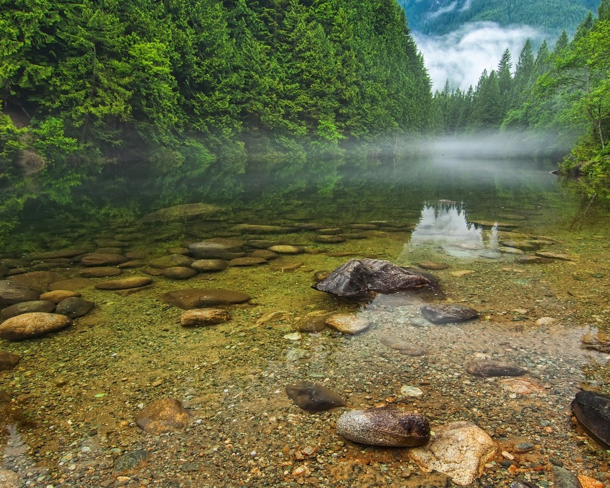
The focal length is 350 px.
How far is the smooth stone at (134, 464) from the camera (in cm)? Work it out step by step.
Endpoints: (112, 474), (149, 452)
Physical span ~ 27.5 cm
Span in pixels = sqrt((149 - 112)**2 + (474 - 452)**2) = 43 px
Distance from the camera = focal length * physical span / span in pixels = 350 * 27.5 / 43 = 223.8 cm
